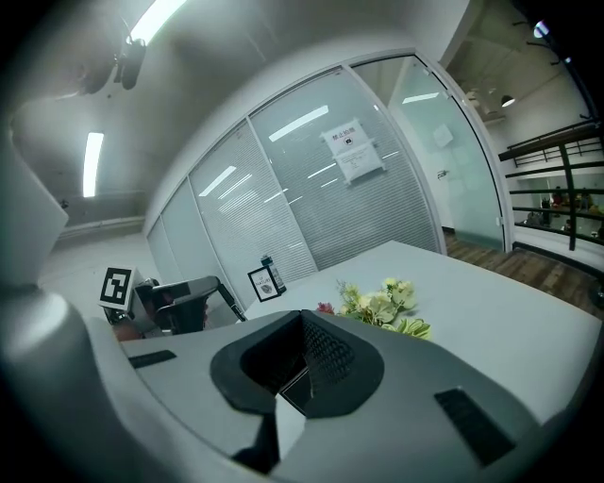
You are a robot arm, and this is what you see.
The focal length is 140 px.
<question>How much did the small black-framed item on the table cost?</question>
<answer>Can't tell from the photo.</answer>
<question>Is it the spot at (231, 303) or the spot at (340, 131) that's farther from the camera?</question>
<answer>the spot at (340, 131)</answer>
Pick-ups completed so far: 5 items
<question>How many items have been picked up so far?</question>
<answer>5 items.</answer>
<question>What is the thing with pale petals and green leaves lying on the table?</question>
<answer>A bunch of flowers.</answer>
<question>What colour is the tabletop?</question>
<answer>The tabletop is white.</answer>
